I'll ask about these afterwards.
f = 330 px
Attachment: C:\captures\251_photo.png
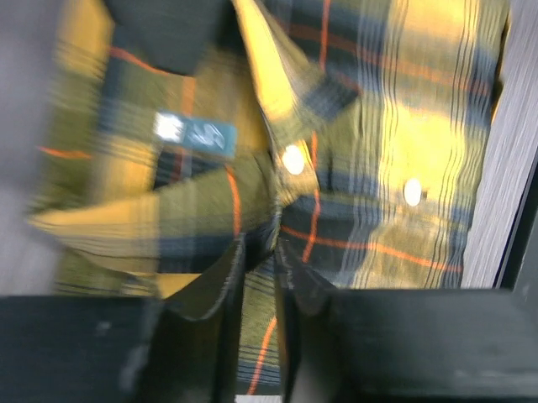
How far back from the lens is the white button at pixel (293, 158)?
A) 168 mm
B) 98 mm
A) 168 mm
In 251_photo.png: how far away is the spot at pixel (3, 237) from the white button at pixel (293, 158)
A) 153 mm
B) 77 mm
A) 153 mm
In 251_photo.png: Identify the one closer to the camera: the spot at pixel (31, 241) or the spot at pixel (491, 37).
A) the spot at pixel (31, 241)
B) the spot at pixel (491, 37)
A) the spot at pixel (31, 241)
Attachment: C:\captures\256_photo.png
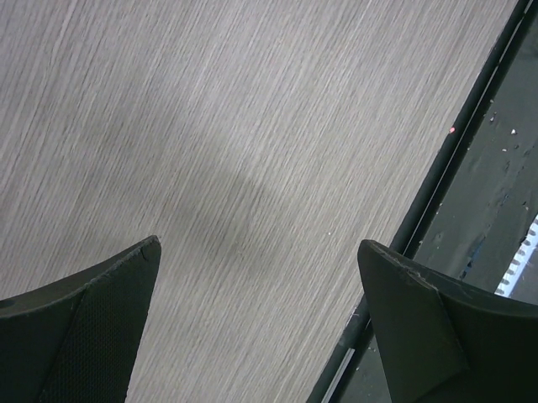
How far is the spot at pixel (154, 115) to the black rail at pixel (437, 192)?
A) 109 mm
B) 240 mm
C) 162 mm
B) 240 mm
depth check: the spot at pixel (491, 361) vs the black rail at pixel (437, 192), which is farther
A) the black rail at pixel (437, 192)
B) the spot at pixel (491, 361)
A) the black rail at pixel (437, 192)
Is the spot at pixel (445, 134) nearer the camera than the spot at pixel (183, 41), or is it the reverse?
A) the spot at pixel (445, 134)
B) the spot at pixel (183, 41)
B) the spot at pixel (183, 41)
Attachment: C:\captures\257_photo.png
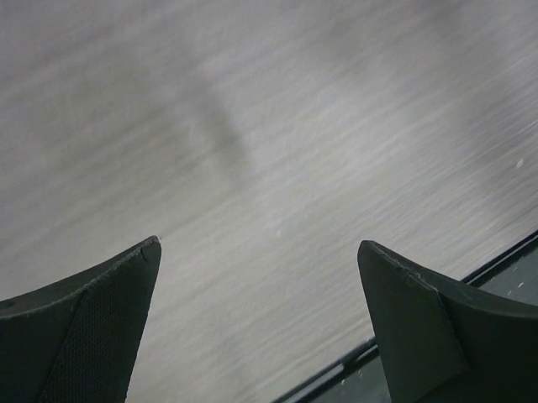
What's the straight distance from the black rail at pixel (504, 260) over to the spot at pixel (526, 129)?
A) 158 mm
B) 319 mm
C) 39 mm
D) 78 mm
A) 158 mm
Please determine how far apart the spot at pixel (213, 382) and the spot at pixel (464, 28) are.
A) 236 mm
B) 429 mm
B) 429 mm
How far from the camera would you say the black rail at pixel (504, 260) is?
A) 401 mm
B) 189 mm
A) 401 mm
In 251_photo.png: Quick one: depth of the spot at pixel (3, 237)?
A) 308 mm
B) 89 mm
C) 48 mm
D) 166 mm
D) 166 mm
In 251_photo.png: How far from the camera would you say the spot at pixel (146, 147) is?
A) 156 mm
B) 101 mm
A) 156 mm
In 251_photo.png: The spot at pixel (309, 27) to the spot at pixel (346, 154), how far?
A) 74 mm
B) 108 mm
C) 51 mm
A) 74 mm
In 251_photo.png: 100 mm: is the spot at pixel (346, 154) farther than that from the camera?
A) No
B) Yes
B) Yes
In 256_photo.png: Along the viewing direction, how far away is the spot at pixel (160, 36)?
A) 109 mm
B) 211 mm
B) 211 mm
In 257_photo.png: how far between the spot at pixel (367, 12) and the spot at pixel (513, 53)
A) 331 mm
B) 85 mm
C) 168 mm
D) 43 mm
C) 168 mm
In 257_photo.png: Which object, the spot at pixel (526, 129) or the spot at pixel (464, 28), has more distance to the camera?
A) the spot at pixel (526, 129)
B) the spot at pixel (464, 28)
A) the spot at pixel (526, 129)
